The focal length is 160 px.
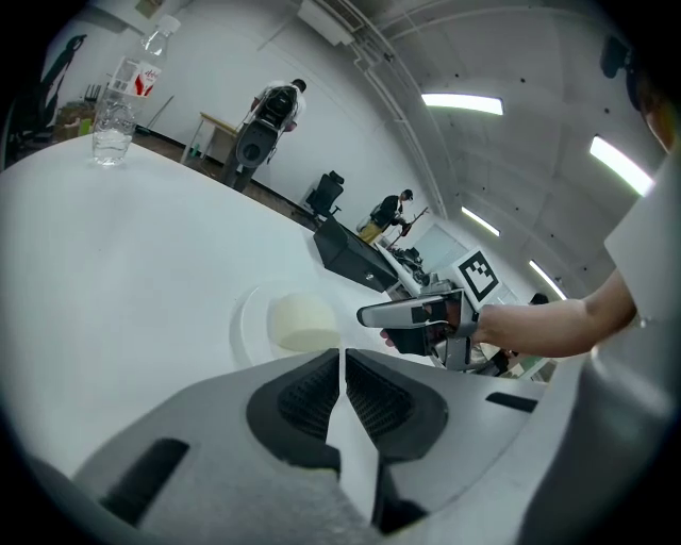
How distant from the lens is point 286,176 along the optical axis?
8.626ft

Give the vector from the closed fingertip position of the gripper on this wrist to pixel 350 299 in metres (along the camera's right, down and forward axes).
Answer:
(0.010, 0.001, 0.193)

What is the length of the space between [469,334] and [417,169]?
4.579 m

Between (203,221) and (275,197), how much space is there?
3073 mm

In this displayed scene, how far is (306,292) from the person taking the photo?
0.751 ft

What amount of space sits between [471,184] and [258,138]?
489.0 cm

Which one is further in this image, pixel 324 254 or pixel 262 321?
pixel 324 254

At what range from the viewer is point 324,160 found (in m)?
2.666

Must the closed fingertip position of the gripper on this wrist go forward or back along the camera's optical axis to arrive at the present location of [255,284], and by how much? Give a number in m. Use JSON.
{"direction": "forward", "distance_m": 0.062}

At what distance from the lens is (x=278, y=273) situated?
0.215 metres

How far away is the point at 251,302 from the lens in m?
0.150

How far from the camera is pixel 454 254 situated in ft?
13.923

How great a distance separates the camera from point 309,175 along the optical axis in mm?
2769

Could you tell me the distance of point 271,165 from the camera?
239.6 centimetres

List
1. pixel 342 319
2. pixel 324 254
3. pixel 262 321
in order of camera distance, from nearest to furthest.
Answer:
pixel 262 321, pixel 342 319, pixel 324 254

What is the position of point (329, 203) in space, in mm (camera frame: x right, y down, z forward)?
(-222, -1282, 2914)

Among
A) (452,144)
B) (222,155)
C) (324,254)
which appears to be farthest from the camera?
(452,144)

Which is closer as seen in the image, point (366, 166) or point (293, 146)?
point (293, 146)

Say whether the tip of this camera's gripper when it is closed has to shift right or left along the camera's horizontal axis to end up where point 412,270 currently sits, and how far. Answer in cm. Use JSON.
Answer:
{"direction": "right", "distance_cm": 77.8}

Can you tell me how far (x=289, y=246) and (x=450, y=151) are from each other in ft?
15.743

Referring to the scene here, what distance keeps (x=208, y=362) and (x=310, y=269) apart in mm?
212

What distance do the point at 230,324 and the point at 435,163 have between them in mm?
4303

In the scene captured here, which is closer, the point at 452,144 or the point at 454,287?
the point at 454,287

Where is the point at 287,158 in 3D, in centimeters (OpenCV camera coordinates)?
(-93.5, -199.5, 241.2)

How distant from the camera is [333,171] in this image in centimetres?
281.6

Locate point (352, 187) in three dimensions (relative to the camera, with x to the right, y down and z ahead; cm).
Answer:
(25.5, -181.6, 326.0)

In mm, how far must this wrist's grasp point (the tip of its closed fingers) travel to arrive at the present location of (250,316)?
99
